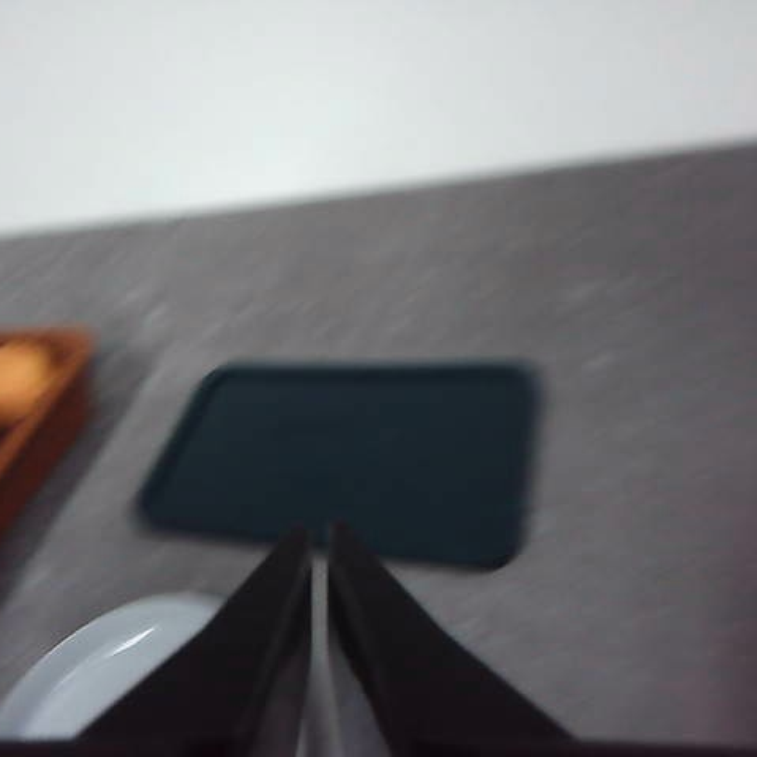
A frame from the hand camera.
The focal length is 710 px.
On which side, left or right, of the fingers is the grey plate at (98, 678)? Left.
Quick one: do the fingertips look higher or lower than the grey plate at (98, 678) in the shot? Higher.
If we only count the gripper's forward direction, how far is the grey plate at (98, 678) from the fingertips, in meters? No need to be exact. Approx. 0.22 meters.
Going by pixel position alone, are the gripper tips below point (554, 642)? No.
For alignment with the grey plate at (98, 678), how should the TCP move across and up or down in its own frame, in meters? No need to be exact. Left by 0.13 meters / down by 0.24 meters.
